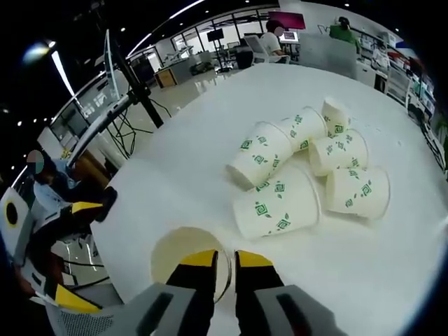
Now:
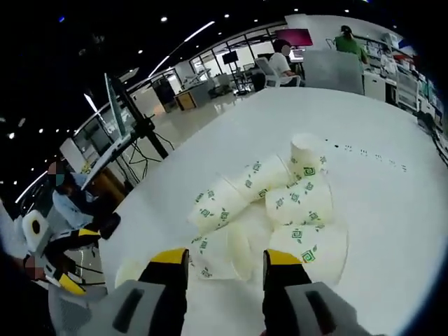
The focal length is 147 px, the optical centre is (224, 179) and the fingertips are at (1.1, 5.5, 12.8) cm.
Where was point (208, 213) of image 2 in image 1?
[262, 159]
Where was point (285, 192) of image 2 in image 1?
[331, 141]
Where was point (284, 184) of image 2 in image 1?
[323, 136]
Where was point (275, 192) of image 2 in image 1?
[322, 141]
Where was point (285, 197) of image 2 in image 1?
[333, 145]
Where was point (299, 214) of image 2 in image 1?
[345, 160]
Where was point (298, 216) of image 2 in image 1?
[344, 162]
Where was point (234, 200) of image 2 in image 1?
[285, 147]
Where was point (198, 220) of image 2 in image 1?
[251, 168]
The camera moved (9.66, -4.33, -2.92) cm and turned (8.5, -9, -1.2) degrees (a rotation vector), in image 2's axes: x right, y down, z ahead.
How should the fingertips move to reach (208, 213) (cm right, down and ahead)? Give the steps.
In image 1: (262, 159)
Lens distortion: small
With the camera's turn undone = (262, 159) rotated by (-8.5, 9, 1.2) degrees = (288, 182)
Shift in x = 288 - 208 = 80 px
Pixels from centre = 288 - 224 = 64 px
Depth = (focal length · move right - pixels from centre · move ahead) / shift = (147 · 9.66 - 64 · (-2.92)) / 80 = (1420.02 - (-186.88)) / 80 = 1606.9 / 80 = 20.1 cm
Right of the camera ≈ -2.2 cm
Down from the camera ≈ 4.8 cm
From the fingertips = (right, down, depth) - fingertips = (-2.2, 4.8, 20.1) - (1.1, 5.5, 12.8) = (-3.3, -0.7, 7.3) cm
If I closed now, would that point be between the fingertips? no
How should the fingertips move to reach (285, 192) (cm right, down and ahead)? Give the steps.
In image 1: (331, 141)
Lens distortion: too large to triangulate
Depth by eye ≈ 16.8 cm
Right of the camera ≈ 7.5 cm
Down from the camera ≈ 1.6 cm
From the fingertips = (right, down, depth) - fingertips = (7.5, 1.6, 16.8) - (1.1, 5.5, 12.8) = (6.4, -3.9, 4.0) cm
If I closed now, would that point be between the fingertips? no
